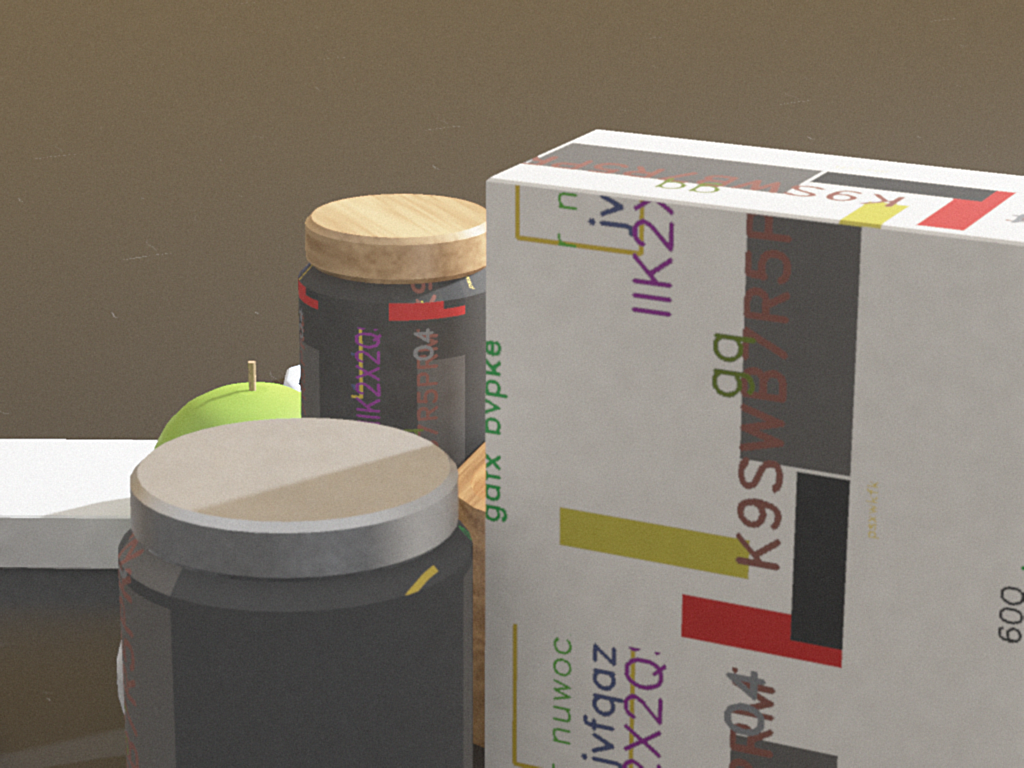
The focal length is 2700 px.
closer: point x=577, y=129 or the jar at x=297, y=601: the jar at x=297, y=601
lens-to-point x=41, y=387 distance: 115.1 cm
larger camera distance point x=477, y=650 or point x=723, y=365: point x=477, y=650
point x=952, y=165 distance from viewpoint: 156.1 cm
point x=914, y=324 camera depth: 59.3 cm
